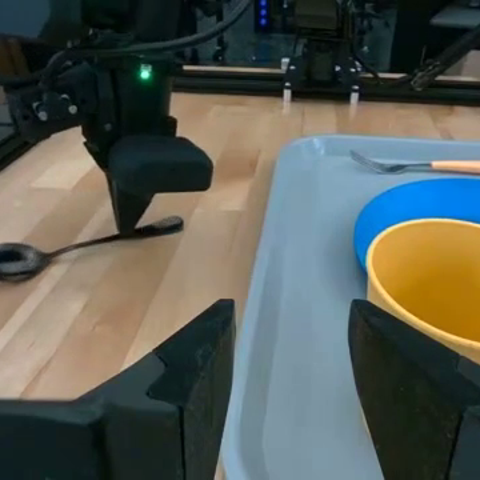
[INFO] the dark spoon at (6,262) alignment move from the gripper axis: left: 8.1in, down: 2.9in
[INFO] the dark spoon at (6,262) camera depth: 13.4in
